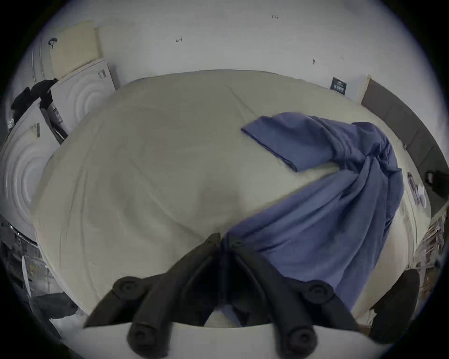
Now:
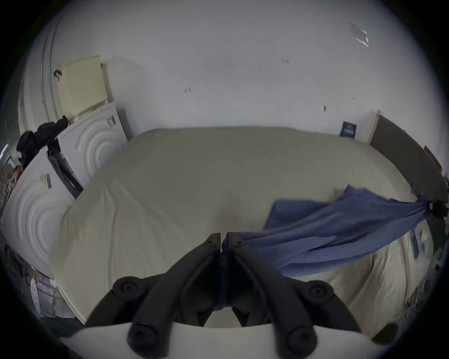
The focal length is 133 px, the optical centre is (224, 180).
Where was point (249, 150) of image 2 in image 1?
[237, 78]
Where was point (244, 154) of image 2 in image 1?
[231, 79]
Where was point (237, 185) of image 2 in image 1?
[224, 89]
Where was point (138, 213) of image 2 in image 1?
[124, 115]
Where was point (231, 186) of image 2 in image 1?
[219, 89]
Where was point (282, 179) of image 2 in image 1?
[268, 90]
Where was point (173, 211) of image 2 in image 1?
[160, 105]
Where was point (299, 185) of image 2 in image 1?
[286, 96]
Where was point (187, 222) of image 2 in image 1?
[173, 108]
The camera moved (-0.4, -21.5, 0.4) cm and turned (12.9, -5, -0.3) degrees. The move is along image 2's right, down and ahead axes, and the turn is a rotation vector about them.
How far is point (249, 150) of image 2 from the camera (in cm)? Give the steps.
Same point in image 1: (237, 78)
Lens distortion: too large to triangulate
Estimated depth ≈ 56.5 cm
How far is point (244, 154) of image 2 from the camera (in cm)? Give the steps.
Same point in image 1: (231, 79)
Lens distortion: too large to triangulate
Estimated depth ≈ 54.3 cm
